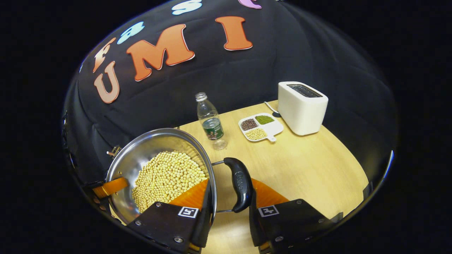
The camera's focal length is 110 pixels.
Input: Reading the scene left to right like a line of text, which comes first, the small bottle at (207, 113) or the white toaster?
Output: the small bottle
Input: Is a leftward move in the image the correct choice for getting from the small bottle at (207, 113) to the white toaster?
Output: no
